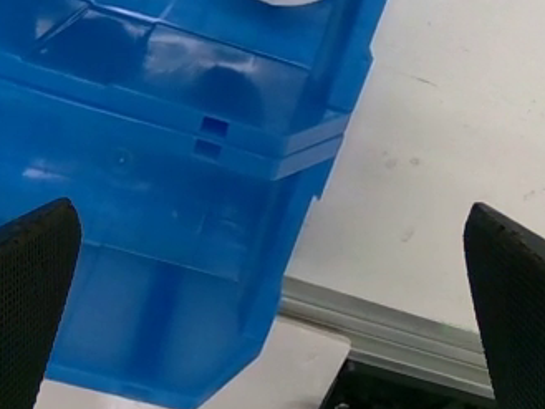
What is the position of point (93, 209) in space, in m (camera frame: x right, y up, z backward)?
(-0.114, -0.003, -0.419)

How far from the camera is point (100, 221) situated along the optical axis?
0.423 m

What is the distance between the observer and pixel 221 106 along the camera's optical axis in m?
0.286

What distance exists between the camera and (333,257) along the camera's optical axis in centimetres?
43.9

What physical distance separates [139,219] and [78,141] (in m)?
0.063

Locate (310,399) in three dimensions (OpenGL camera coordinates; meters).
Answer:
(0.028, -0.143, -0.491)

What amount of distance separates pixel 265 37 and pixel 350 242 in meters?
0.149

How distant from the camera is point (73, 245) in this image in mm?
154

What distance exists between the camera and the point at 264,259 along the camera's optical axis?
0.388 m

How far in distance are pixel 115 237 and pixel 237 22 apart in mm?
163

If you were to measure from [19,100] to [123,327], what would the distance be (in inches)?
6.04

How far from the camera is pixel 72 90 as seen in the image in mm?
268

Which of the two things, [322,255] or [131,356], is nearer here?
[131,356]

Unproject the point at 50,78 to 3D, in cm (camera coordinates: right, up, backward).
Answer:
(-9.1, 5.2, -26.5)

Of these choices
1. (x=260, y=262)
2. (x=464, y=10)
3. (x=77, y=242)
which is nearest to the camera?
(x=77, y=242)

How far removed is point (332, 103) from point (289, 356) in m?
0.215

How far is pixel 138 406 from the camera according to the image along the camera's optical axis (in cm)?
49.3

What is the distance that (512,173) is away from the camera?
1.338ft

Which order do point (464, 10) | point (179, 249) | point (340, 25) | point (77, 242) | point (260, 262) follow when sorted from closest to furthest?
1. point (77, 242)
2. point (340, 25)
3. point (464, 10)
4. point (260, 262)
5. point (179, 249)

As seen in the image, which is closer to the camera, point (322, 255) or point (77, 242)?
point (77, 242)

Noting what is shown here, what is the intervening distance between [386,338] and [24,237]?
1.248 feet

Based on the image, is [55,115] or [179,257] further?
[179,257]

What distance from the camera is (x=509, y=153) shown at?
1.316 feet
